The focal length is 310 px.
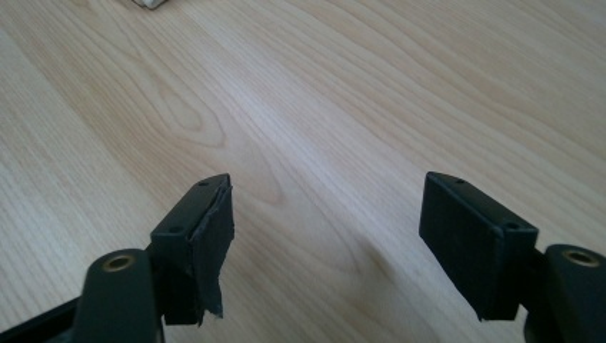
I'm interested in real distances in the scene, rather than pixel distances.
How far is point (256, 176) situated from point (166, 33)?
0.322 feet

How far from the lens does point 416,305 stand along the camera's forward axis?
0.376ft

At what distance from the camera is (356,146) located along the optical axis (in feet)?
0.47

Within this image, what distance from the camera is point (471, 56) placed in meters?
0.18

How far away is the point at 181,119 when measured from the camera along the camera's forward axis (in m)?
0.14

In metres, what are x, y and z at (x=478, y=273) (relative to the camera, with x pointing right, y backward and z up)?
(0.041, -0.072, -0.024)

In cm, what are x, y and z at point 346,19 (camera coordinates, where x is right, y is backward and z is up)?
(2.6, -18.5, 9.1)

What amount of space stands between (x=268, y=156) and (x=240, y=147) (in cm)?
1.3

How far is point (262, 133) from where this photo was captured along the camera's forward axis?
142mm

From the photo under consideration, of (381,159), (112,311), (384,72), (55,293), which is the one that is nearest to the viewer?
(112,311)

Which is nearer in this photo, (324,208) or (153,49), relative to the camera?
(324,208)

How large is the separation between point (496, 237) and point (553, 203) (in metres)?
0.10

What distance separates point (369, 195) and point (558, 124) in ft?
0.38

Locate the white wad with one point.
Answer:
(149,3)

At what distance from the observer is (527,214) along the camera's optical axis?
0.448 feet

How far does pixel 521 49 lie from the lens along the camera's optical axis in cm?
18.9

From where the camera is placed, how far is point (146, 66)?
15.3 cm

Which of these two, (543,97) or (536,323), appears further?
(543,97)
